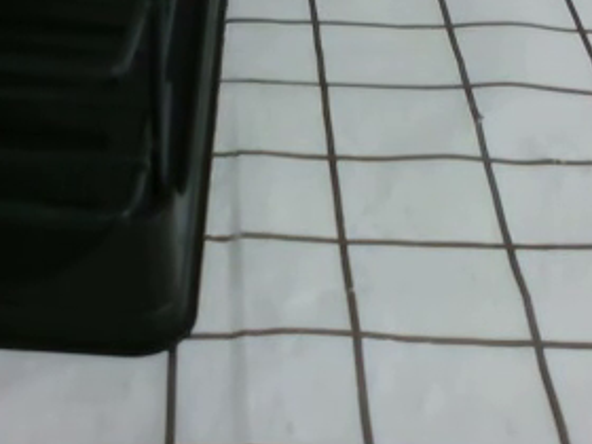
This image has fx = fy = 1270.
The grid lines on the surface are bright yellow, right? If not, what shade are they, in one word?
Dark

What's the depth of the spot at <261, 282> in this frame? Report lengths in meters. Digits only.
0.380

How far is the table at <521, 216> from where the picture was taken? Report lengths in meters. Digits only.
0.414

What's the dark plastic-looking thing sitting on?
It's sitting on a white surface with a grid of dark lines.

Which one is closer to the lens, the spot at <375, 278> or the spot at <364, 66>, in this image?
spot at <375, 278>

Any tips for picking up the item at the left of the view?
Grip it by its outer rim and lift slowly, since the glossy finish could be slippery.

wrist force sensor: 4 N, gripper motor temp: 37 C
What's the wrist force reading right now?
4 N

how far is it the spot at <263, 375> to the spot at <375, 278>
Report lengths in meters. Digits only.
0.053

